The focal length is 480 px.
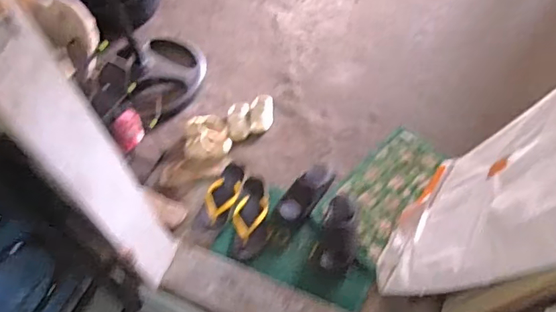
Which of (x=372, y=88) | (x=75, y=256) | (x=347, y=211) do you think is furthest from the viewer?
(x=372, y=88)

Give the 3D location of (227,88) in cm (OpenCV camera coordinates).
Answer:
(-21.0, -28.3, 197.8)

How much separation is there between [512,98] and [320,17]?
3.005ft

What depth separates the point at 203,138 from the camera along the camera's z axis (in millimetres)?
1731

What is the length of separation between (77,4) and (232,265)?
83.5cm

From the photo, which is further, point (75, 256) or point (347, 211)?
point (347, 211)

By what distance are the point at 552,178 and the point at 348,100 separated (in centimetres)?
98.6

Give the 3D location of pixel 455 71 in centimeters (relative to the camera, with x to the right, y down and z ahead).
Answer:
(66.6, -31.9, 178.9)

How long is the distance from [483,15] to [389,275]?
1308 millimetres

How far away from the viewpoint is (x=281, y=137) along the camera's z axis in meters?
1.842

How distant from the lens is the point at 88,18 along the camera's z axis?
127.4 centimetres

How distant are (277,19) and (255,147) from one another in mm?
721

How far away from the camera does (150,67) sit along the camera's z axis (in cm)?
195.4

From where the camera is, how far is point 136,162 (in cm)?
172.6

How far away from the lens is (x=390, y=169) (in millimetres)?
1651

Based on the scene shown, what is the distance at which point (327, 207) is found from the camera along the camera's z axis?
61.98 inches

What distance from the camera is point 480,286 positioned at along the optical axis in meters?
1.014

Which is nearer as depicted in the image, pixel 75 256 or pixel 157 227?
pixel 75 256

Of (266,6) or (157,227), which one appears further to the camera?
(266,6)

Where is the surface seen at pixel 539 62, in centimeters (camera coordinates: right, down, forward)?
(100.7, -36.0, 183.2)

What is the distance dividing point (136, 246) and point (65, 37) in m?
0.585

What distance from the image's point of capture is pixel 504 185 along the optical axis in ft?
3.740

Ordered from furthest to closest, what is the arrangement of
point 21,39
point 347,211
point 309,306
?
1. point 347,211
2. point 309,306
3. point 21,39
